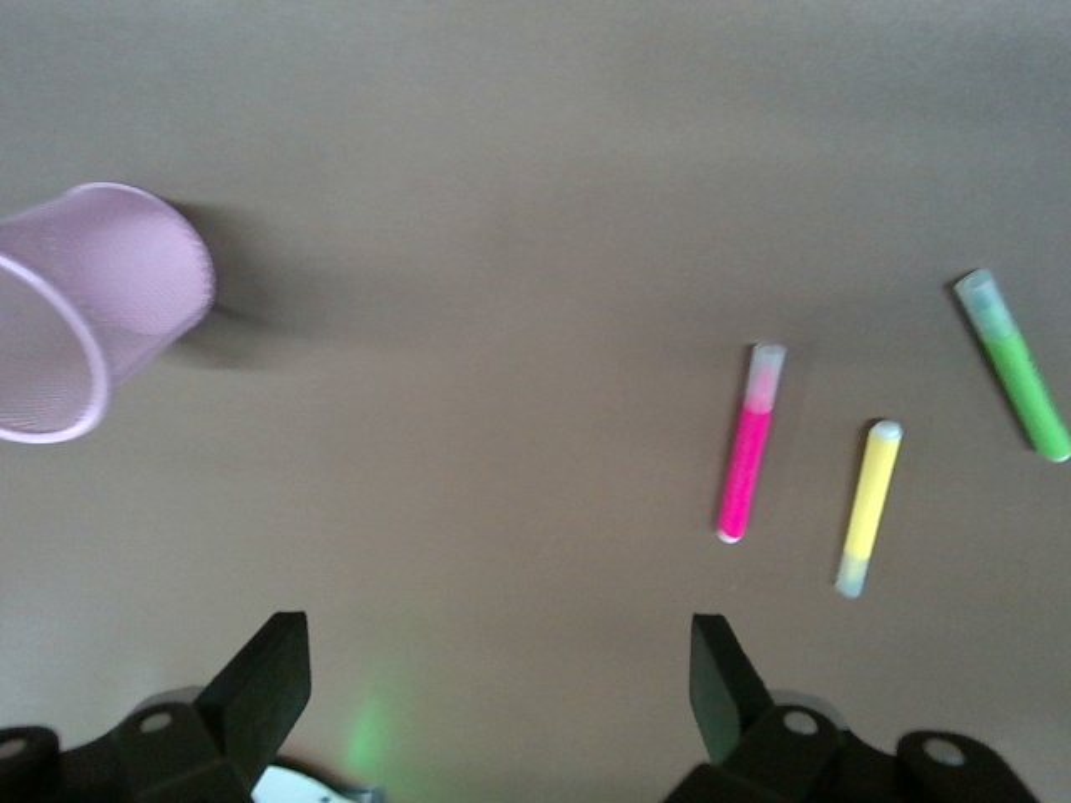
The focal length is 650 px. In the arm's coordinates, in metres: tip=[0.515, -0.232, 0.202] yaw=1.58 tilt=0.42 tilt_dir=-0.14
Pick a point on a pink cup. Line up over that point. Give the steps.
Pink cup: at (106, 271)
Where the gripper would land: (544, 338)
Offset right in the image ~ -0.176 m
Offset up in the image ~ 0.058 m
Image right, in the arm's axes = (cos(yaw), sin(yaw)) = (cos(1.58), sin(1.58)) = (-0.009, 1.000)
Image up, in the arm's axes = (-sin(yaw), cos(yaw)) = (-1.000, -0.009)
Move = offset right * image right + offset up * image up = -0.176 * (-0.009, 1.000) + 0.058 * (-1.000, -0.009) = (-0.056, -0.177) m
Target = tip + move = (0.515, -0.232) + (-0.056, -0.177) = (0.459, -0.409) m
Length of the move = sqrt((-0.056)**2 + (-0.177)**2) = 0.186 m
Lined up before the move (within 0.02 m)? 0.186 >= 0.02, so no
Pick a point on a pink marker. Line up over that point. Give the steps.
Pink marker: at (767, 358)
Where the gripper would land: (544, 338)
Offset right in the image ~ 0.117 m
Offset up in the image ~ -0.008 m
Image right, in the arm's axes = (cos(yaw), sin(yaw)) = (cos(1.58), sin(1.58)) = (-0.009, 1.000)
Image up, in the arm's axes = (-sin(yaw), cos(yaw)) = (-1.000, -0.009)
Move = offset right * image right + offset up * image up = 0.117 * (-0.009, 1.000) + (-0.008) * (-1.000, -0.009) = (0.007, 0.117) m
Target = tip + move = (0.515, -0.232) + (0.007, 0.117) = (0.522, -0.115) m
Length of the move = sqrt(0.007**2 + 0.117**2) = 0.117 m
Lined up before the move (within 0.02 m)? 0.117 >= 0.02, so no
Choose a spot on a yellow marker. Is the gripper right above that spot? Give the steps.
Yellow marker: at (882, 439)
Where the gripper would land: (544, 338)
Offset right in the image ~ 0.187 m
Offset up in the image ~ -0.056 m
Image right, in the arm's axes = (cos(yaw), sin(yaw)) = (cos(1.58), sin(1.58)) = (-0.009, 1.000)
Image up, in the arm's axes = (-sin(yaw), cos(yaw)) = (-1.000, -0.009)
Move = offset right * image right + offset up * image up = 0.187 * (-0.009, 1.000) + (-0.056) * (-1.000, -0.009) = (0.054, 0.188) m
Target = tip + move = (0.515, -0.232) + (0.054, 0.188) = (0.569, -0.044) m
Length of the move = sqrt(0.054**2 + 0.188**2) = 0.196 m
Lined up (within 0.02 m)? 0.196 >= 0.02, so no
